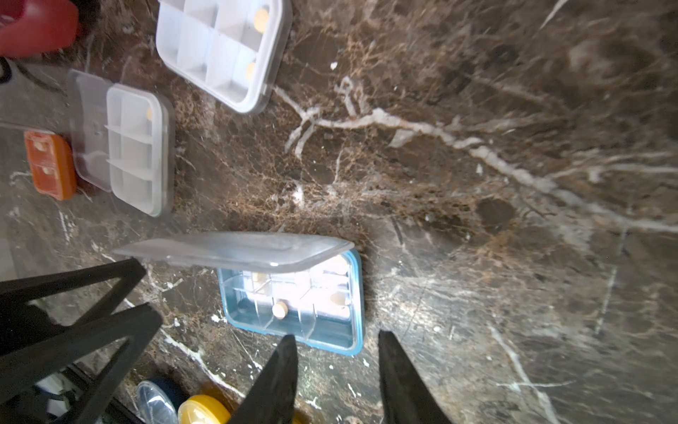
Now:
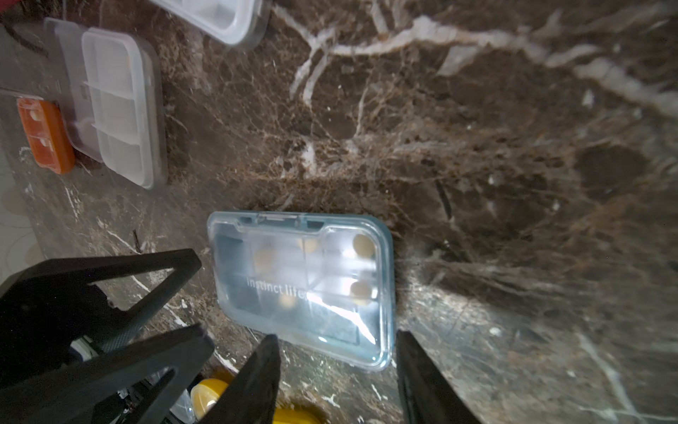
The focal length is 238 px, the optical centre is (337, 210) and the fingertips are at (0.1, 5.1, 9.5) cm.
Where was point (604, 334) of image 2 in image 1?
[505, 326]
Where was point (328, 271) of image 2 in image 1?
[312, 285]
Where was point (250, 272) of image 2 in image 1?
[250, 287]
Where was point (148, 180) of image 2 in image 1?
[156, 209]
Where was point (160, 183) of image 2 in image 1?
[166, 211]
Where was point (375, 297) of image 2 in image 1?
[348, 306]
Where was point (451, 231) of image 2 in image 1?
[403, 253]
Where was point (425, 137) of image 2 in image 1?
[383, 187]
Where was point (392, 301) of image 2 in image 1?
[361, 309]
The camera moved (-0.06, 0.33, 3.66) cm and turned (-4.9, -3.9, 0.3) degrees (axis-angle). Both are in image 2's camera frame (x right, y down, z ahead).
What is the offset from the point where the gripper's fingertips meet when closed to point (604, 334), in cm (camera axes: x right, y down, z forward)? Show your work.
Same point in image 1: (505, 326)
Lens distortion: small
Corrected for the turn = (505, 326) rotated by (4.9, 3.9, -0.3) degrees = (524, 306)
Parallax in x = 524 - 604 = -80 px
Pixels from centre = 524 - 337 = 187 px
Depth = (focal length * move right - pixels from centre * move ahead) / parallax = (238 * (-0.06) - 187 * 3.66) / (-80) = (-14.28 - 684.42) / (-80) = -698.7 / (-80) = 8.7 cm
Right of the camera ≈ 9.8 cm
Down from the camera ≈ 4.3 cm
From the fingertips = (right, down, depth) - fingertips = (9.8, 4.3, 8.7) - (0.1, 5.1, 9.5) = (9.7, -0.8, -0.8) cm
Between the fingers? no
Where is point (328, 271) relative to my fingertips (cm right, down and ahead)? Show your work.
Same point in image 1: (312, 285)
Lens distortion: small
Corrected for the turn = (312, 285) rotated by (4.9, 3.9, -0.3) degrees = (329, 263)
Parallax in y = 263 - 271 = -8 px, too small to triangulate
Depth ≈ 12.6 cm
Right of the camera ≈ -0.5 cm
Down from the camera ≈ 3.0 cm
From the fingertips = (right, down, depth) - fingertips = (-0.5, 3.0, 12.6) - (0.1, 5.1, 9.5) = (-0.6, -2.1, 3.1) cm
Between the fingers? no
